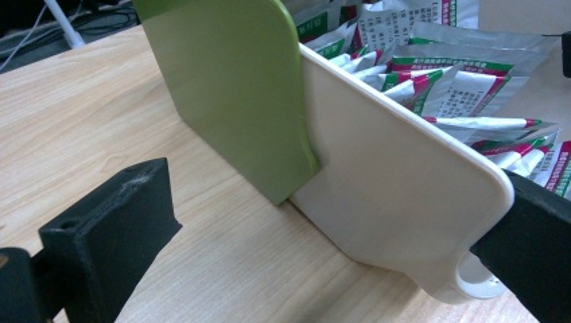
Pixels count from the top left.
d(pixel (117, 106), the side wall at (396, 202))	25.4 cm
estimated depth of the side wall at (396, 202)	8.9 cm
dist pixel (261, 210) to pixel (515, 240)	14.1 cm
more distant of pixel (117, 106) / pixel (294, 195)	pixel (117, 106)
